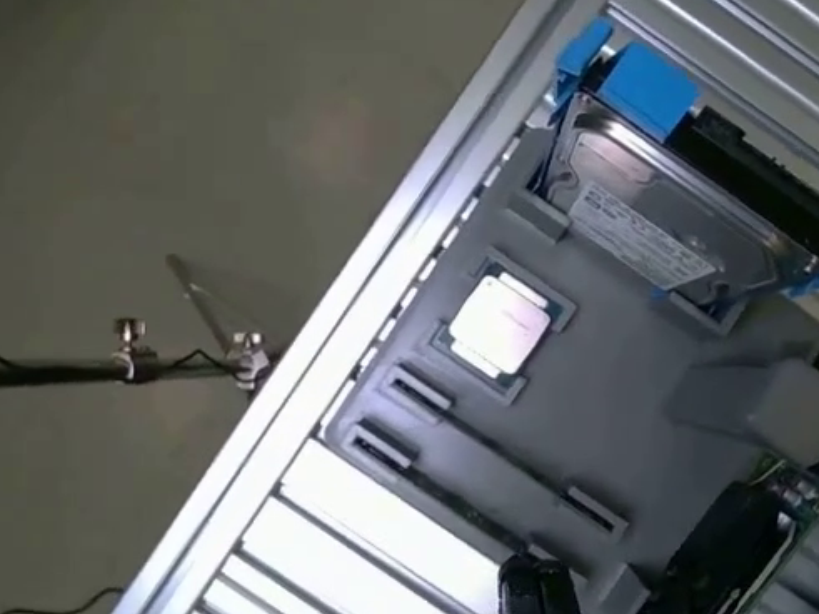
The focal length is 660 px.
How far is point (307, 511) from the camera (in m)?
0.36
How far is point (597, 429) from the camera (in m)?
0.35
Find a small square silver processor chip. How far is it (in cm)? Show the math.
Position in the image: (501, 324)
Endpoints: (474, 363), (525, 287)
Size in pixels = sqrt((525 - 474)^2 + (363 - 287)^2) = 92 px
Physical size: about 4.7 cm
Depth = focal length * physical size / size in pixels = 660 * 4.7 / 92 = 33.7 cm
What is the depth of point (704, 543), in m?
0.32
